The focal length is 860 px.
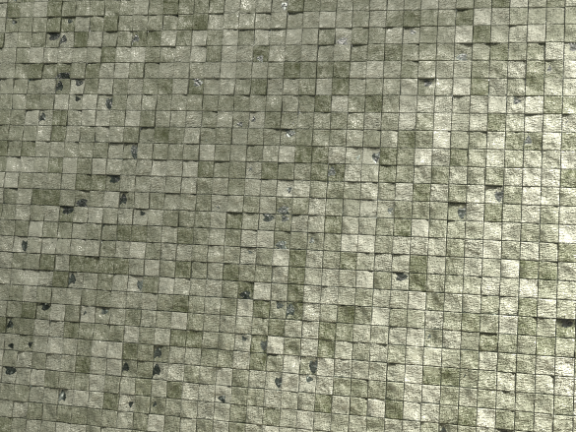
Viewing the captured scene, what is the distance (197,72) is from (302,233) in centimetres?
24

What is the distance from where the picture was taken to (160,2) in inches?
43.0

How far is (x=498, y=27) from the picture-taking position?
0.96 m

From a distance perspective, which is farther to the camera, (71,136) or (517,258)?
(71,136)

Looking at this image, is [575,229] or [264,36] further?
[264,36]

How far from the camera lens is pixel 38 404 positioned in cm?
110

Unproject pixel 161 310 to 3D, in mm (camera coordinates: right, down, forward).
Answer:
(-151, 114, 1059)

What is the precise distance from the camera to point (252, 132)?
41.0 inches

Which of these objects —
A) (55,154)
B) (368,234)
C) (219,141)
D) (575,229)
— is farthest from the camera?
(55,154)

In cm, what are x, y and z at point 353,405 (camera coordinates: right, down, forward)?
(8, 21, 98)

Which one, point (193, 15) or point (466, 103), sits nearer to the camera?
point (466, 103)

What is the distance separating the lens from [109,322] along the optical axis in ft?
3.53

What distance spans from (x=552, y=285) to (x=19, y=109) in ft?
2.32

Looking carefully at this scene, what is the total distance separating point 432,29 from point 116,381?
22.3 inches

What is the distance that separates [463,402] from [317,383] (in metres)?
0.17

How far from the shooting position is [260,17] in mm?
1049

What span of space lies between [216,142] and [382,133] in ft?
0.68

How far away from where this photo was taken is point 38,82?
1135mm

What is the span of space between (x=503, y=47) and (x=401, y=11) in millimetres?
128

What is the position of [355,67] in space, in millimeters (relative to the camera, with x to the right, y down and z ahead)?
(81, -176, 1009)

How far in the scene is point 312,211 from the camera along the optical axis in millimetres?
1010

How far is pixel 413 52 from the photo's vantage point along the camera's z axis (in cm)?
99

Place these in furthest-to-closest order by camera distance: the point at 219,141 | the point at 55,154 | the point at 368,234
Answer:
1. the point at 55,154
2. the point at 219,141
3. the point at 368,234
